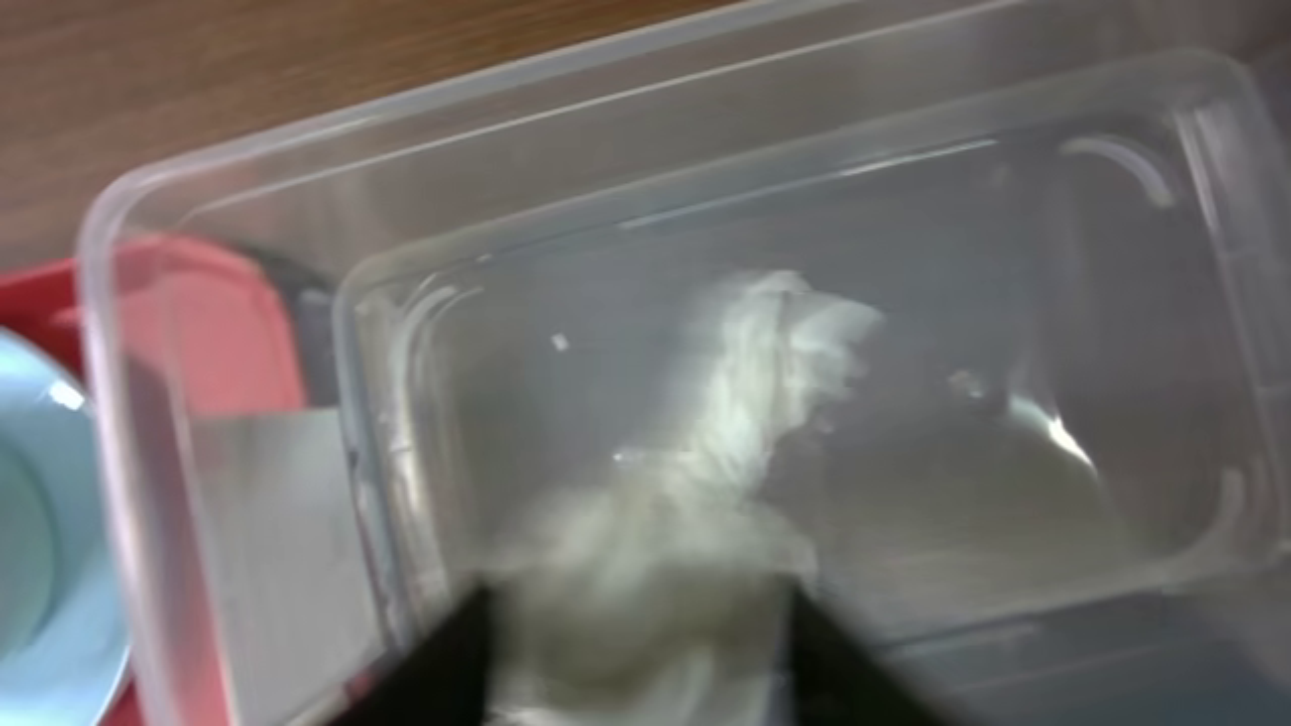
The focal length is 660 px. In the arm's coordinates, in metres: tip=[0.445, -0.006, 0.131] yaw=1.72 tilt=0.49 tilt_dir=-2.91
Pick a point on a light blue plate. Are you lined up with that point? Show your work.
Light blue plate: at (65, 644)
Spot straight below the gripper: (658, 481)
Offset right in the picture ≈ -0.218 m
Offset up in the picture ≈ -0.061 m
Picture right, in the arm's axes = (cos(yaw), sin(yaw)) = (cos(1.72), sin(1.72)) = (-0.149, 0.989)
Picture up, in the arm's axes = (-sin(yaw), cos(yaw)) = (-0.989, -0.149)
Move = offset right × picture right + offset up × picture up = -0.218 × (-0.149, 0.989) + (-0.061) × (-0.989, -0.149) = (0.093, -0.207) m
Goal = tip + move = (0.445, -0.006) + (0.093, -0.207) = (0.538, -0.213) m
Length of the move = √(0.093² + (-0.207)²) = 0.227 m
Lined up (within 0.02 m)? 0.227 ≥ 0.02, so no
